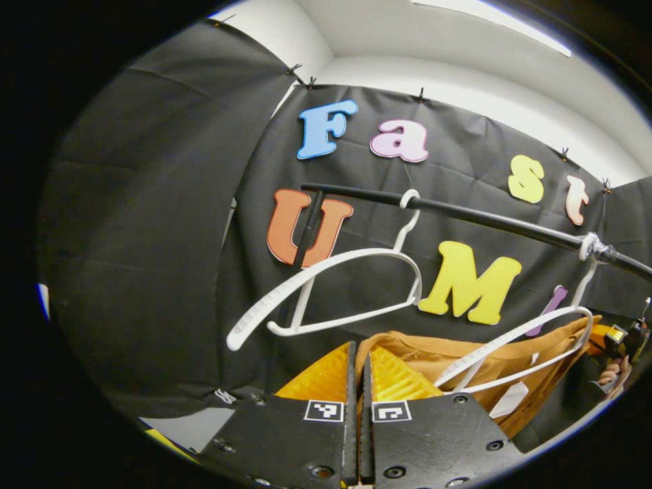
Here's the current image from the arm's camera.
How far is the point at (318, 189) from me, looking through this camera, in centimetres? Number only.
37.8
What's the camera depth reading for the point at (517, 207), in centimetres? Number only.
57.7
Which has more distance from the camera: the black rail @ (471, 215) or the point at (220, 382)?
point at (220, 382)
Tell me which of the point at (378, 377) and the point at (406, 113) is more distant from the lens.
point at (406, 113)
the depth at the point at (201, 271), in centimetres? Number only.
74.0
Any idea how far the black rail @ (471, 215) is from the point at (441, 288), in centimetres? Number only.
54.5
